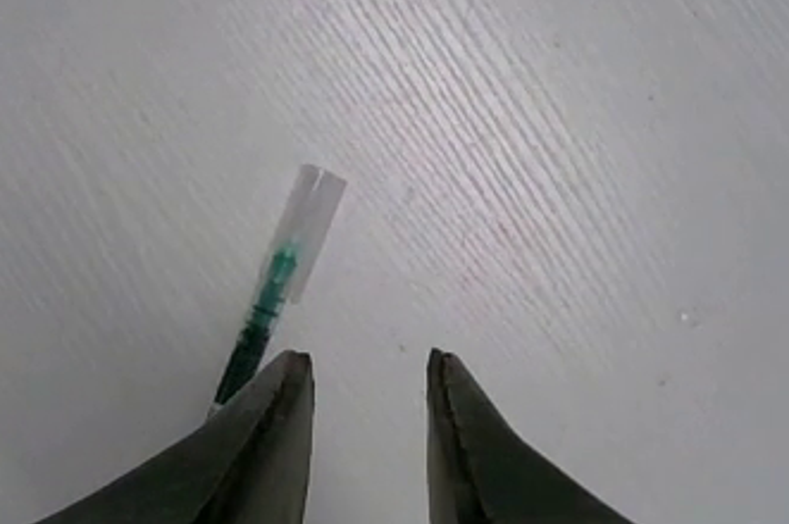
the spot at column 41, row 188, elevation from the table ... 0.0 cm
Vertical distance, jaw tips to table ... 16.2 cm
